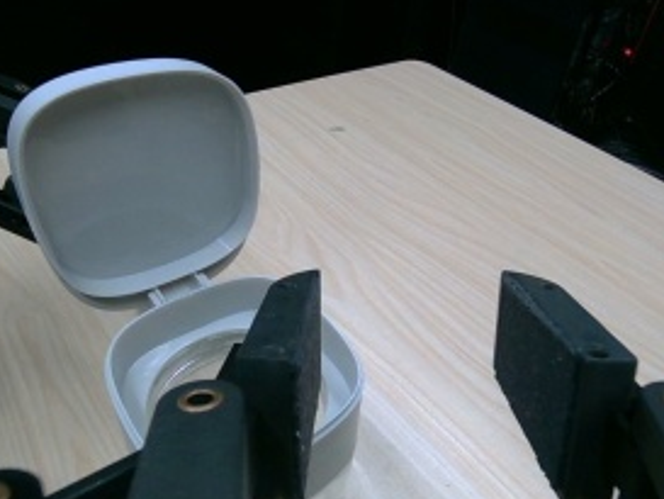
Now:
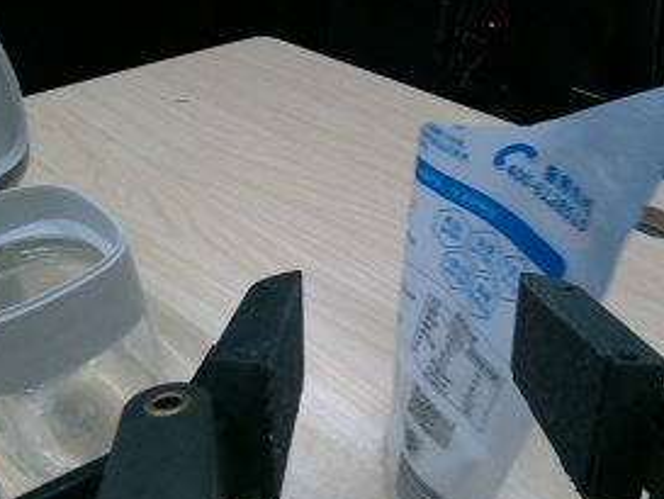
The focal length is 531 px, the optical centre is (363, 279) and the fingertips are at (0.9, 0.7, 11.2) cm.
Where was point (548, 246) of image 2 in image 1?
out of view
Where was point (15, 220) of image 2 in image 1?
[222, 311]
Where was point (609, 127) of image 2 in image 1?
out of view
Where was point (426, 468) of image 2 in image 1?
out of view
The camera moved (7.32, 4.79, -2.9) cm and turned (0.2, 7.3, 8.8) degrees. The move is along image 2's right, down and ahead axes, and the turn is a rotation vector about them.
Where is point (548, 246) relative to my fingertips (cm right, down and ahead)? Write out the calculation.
Match in image 1: out of view, so can't triangulate
Estimated depth ~ 13.2 cm
Right of the camera = (x - centre x) * depth / focal length = (548 - 363) * 13.2 / 531 = 4.6 cm
Down from the camera = (y - centre y) * depth / focal length = (246 - 279) * 13.2 / 531 = -0.8 cm
Offset = (right, down, depth) - fingertips = (4.6, -0.8, 13.2) - (0.9, 0.7, 11.2) = (3.7, -1.5, 2.0) cm
Between the fingers? no
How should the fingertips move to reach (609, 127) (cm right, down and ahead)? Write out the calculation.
Match in image 1: out of view, so can't triangulate
Estimated depth ~ 11.1 cm
Right of the camera = (x - centre x) * depth / focal length = (609 - 363) * 11.1 / 531 = 5.1 cm
Down from the camera = (y - centre y) * depth / focal length = (127 - 279) * 11.1 / 531 = -3.2 cm
Offset = (right, down, depth) - fingertips = (5.1, -3.2, 11.1) - (0.9, 0.7, 11.2) = (4.2, -3.9, -0.1) cm
Between the fingers? no
